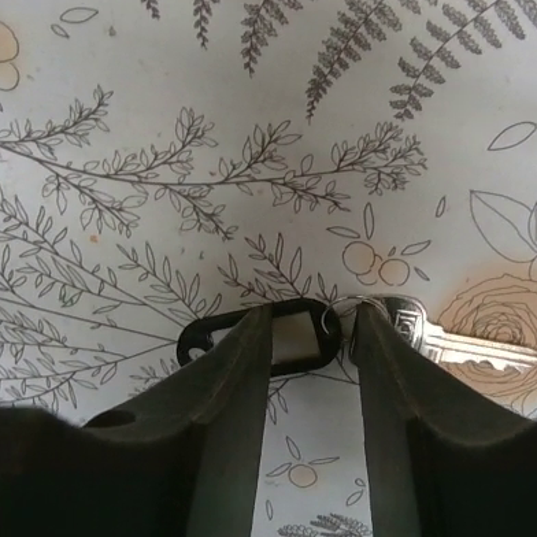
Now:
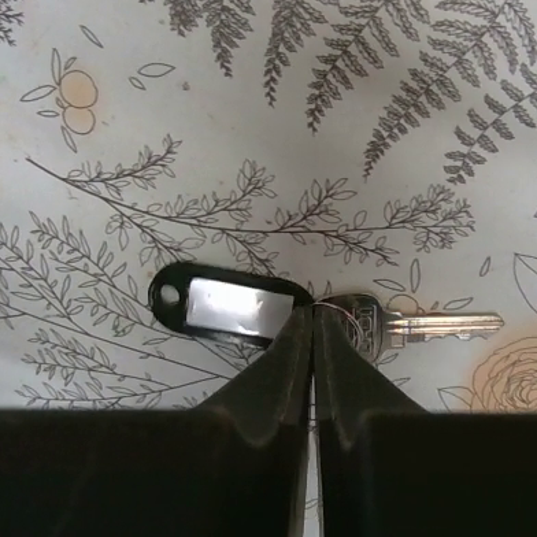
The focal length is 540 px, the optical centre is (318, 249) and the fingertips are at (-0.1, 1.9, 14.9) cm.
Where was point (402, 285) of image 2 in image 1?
[356, 232]
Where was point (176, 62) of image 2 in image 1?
[99, 5]
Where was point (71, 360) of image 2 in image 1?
[19, 336]
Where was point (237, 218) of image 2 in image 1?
[179, 171]
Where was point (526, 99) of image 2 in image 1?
[470, 23]
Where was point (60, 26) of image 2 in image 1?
out of view
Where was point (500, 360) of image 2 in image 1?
[464, 305]
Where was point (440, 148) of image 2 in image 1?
[384, 82]
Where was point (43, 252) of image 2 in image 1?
out of view
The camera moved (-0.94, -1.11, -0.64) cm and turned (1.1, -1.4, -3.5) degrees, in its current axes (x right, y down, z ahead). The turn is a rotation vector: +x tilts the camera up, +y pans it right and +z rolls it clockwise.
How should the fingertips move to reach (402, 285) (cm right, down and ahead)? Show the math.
Match in image 1: (356, 232)
Lens distortion: small
Without the rotation = (356, 232) rotated by (-1.1, 1.4, 3.5) degrees = (370, 245)
Parallax in y = 245 − 285 = -40 px
Pixels from centre = 245 − 249 = -4 px
Depth = (focal length × move down − pixels from centre × move ahead) ÷ parallax = (540 × (-1.11) − (-4) × (-0.64)) ÷ (-40) = (-599.4 − 2.56) ÷ (-40) = -601.96 ÷ (-40) = 15.0 cm
Right of the camera = (x − centre x) × depth ÷ focal length = (402 − 318) × 15.0 ÷ 540 = 2.3 cm
Down from the camera = (y − centre y) × depth ÷ focal length = (285 − 249) × 15.0 ÷ 540 = 1.0 cm
From the fingertips = (right, down, depth) − fingertips = (2.3, 1.0, 15.0) − (-0.1, 1.9, 14.9) = (2.4, -0.9, 0.1) cm
Is that point where the fingertips would close? maybe
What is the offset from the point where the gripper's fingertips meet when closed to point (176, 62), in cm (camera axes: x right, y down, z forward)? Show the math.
Match in image 1: (99, 5)
Lens distortion: small
Without the rotation = (99, 5) rotated by (-1.1, 1.4, 3.5) degrees = (131, 7)
Parallax in y = 7 − 62 = -55 px
Pixels from centre = 7 − 249 = -242 px
Depth = (focal length × move down − pixels from centre × move ahead) ÷ parallax = (540 × (-1.11) − (-242) × (-0.64)) ÷ (-55) = (-599.4 − 154.88) ÷ (-55) = -754.28 ÷ (-55) = 13.7 cm
Right of the camera = (x − centre x) × depth ÷ focal length = (176 − 318) × 13.7 ÷ 540 = -3.6 cm
Down from the camera = (y − centre y) × depth ÷ focal length = (62 − 249) × 13.7 ÷ 540 = -4.7 cm
From the fingertips = (right, down, depth) − fingertips = (-3.6, -4.7, 13.7) − (-0.1, 1.9, 14.9) = (-3.5, -6.6, -1.2) cm
Is that point where the fingertips would close? no
